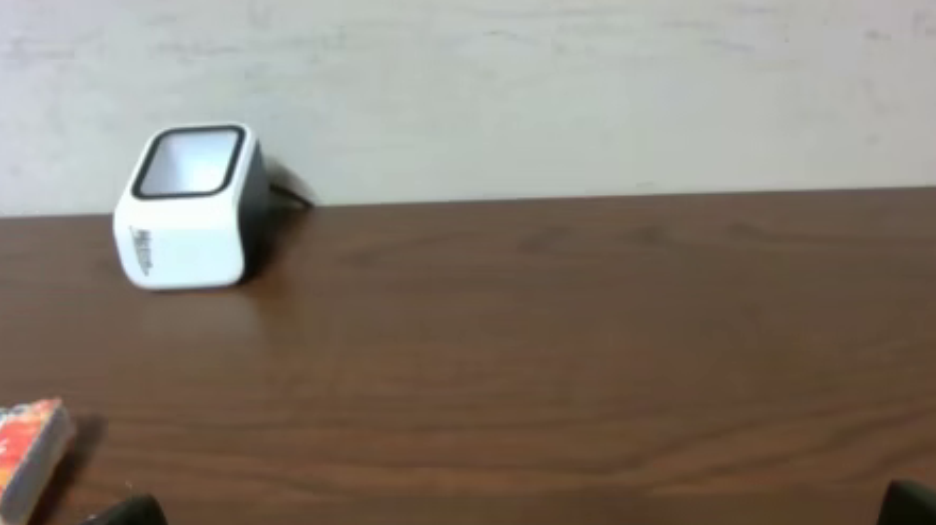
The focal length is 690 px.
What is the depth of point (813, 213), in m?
0.561
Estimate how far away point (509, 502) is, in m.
0.315
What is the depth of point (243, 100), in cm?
57.6
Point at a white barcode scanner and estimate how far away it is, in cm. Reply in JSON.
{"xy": [192, 207], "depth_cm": 47.3}
